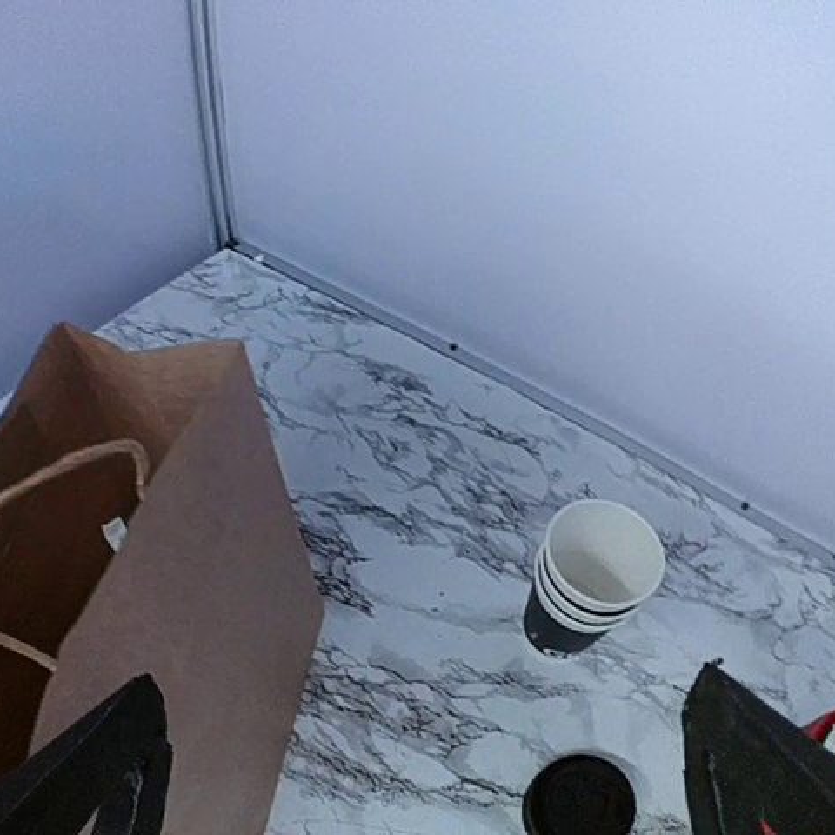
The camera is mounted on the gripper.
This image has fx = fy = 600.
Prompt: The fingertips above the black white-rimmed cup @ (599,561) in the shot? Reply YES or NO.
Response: NO.

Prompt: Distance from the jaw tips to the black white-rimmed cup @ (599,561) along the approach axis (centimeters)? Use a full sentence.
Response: Looking down the gripper's axis, the fingertips are behind the black white-rimmed cup @ (599,561) by 27.7 centimeters.

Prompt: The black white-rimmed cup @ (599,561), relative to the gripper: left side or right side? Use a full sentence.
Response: Relative to the end effector, the black white-rimmed cup @ (599,561) falls on the right.

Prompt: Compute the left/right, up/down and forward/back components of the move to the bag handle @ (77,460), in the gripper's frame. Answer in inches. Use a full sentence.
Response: In the gripper's frame, the offset from the fingertips to the bag handle @ (77,460) is 7.3 inches to the left, 2.4 inches down and 7.4 inches forward.

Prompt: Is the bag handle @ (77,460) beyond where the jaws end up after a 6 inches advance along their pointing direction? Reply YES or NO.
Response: YES

